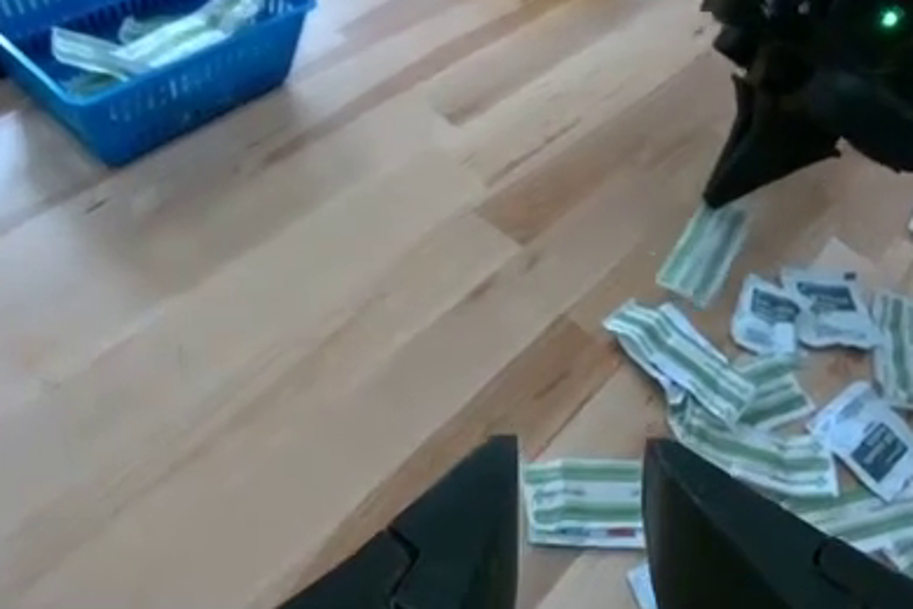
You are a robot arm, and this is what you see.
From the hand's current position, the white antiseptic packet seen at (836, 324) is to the right.
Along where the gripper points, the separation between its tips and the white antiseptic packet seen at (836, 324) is 34 cm.
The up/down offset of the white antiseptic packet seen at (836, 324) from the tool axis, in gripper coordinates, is 9 cm down.
